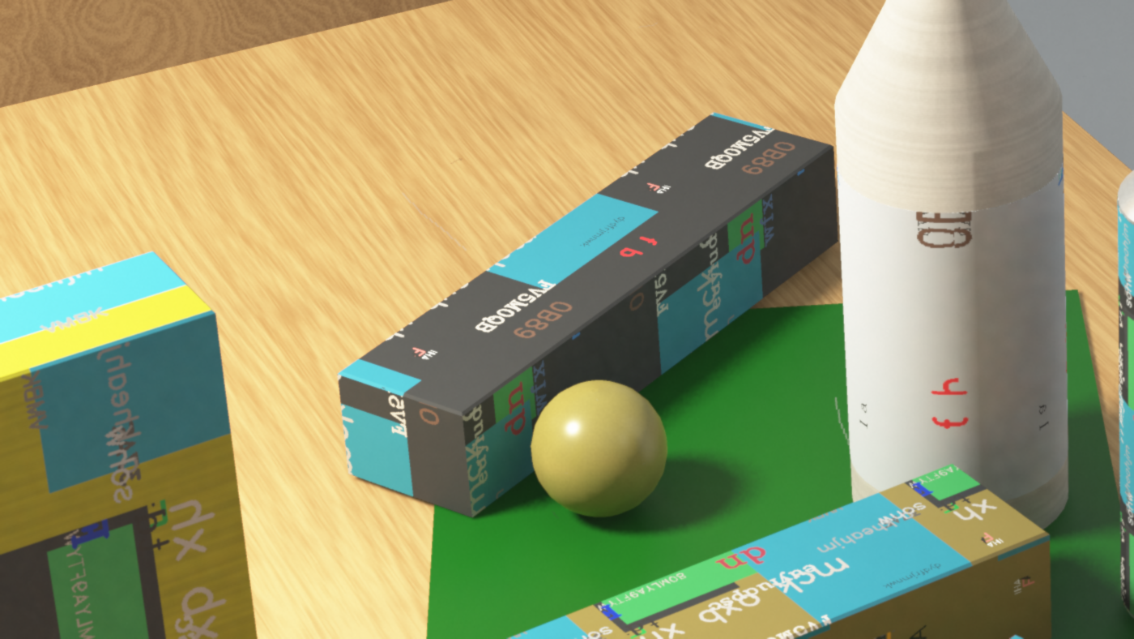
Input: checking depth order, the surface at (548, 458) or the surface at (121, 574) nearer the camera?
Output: I'd say the surface at (121, 574).
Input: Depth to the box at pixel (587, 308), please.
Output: 1.31 m, roughly.
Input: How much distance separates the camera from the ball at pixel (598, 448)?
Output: About 1.25 m from the camera.
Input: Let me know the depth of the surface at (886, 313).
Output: I'd estimate 1.21 m.
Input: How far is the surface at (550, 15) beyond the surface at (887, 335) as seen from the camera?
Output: That's about 0.35 m.
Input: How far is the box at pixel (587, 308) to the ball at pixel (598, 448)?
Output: It comes to 0.07 m.
